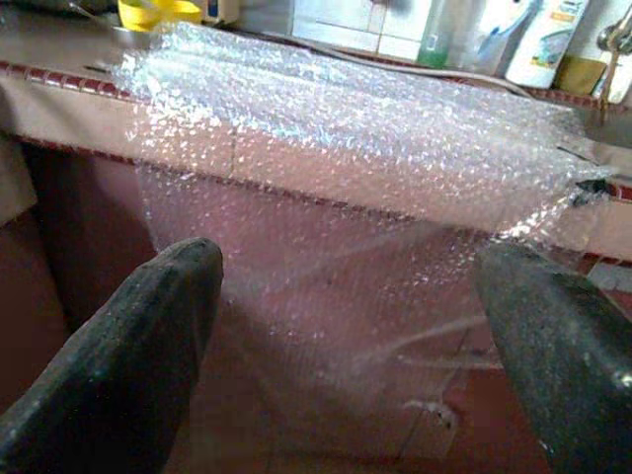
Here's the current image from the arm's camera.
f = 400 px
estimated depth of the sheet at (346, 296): 49.8 cm
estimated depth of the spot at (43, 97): 42.1 cm
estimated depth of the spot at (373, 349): 54.5 cm
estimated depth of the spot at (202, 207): 43.1 cm
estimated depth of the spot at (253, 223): 44.6 cm
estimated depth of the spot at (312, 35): 86.6 cm
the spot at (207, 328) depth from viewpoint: 9.3 cm
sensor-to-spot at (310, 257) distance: 46.8 cm
